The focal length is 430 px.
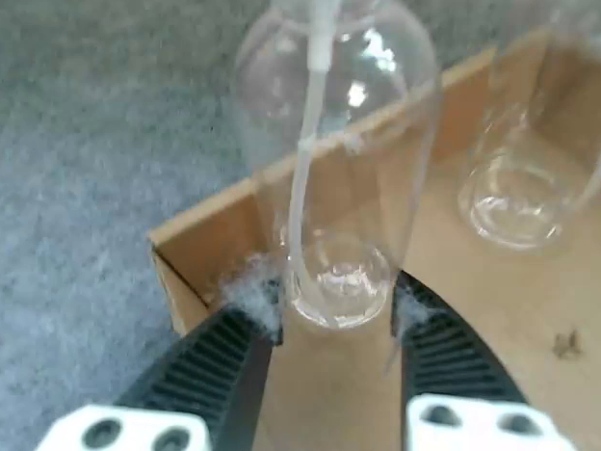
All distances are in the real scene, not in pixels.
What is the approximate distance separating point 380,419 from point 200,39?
205mm

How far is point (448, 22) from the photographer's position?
0.699 ft

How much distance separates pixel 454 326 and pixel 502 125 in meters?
0.106

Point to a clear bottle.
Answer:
(336, 178)

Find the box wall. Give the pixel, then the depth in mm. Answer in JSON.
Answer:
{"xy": [206, 230], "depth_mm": 131}

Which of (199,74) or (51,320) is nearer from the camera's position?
(51,320)

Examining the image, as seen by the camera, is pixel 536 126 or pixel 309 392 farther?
pixel 536 126

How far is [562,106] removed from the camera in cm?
16.0

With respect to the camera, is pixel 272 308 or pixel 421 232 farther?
pixel 421 232

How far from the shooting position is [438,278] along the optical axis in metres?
0.150

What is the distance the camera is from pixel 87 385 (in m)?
0.151

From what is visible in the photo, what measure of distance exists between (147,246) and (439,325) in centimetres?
11.9

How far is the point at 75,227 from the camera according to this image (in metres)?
0.185

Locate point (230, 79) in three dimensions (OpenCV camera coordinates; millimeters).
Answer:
(-35, -72, 216)

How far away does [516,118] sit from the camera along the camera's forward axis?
17.4 centimetres

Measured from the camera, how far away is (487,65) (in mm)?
143

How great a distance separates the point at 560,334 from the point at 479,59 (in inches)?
3.60

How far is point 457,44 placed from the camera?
0.206 m

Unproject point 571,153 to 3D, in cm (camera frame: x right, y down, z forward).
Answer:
(10.2, -2.7, 16.5)
